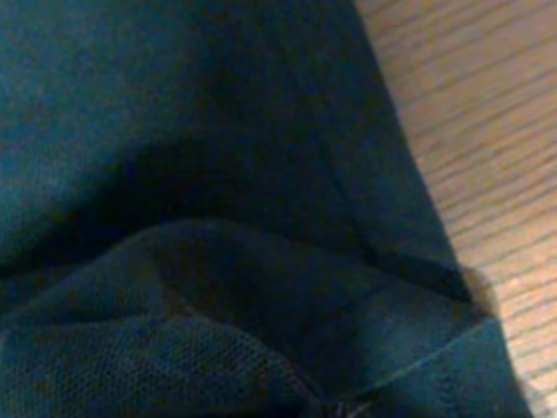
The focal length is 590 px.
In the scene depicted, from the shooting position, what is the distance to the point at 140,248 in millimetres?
137

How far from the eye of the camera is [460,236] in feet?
0.467

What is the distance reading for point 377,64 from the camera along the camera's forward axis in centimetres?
13.9

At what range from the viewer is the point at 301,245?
0.466ft

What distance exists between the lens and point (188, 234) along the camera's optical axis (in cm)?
13.9

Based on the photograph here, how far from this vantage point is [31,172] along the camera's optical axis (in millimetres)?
145

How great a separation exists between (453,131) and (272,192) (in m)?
0.046

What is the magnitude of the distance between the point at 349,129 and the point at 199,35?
1.63 inches

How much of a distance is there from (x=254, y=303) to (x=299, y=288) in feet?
0.038

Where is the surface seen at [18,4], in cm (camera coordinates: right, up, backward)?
(-6.0, 4.7, -14.3)

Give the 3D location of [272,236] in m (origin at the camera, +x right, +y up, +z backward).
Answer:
(-0.001, -0.007, -0.143)

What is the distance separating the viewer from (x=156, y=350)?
10.8cm

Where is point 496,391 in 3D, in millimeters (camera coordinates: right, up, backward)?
(55, -46, -142)

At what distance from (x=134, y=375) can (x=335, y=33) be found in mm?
87

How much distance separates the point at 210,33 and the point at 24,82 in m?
0.046

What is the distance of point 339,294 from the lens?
14.2cm

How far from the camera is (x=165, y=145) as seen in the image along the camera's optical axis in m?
0.142
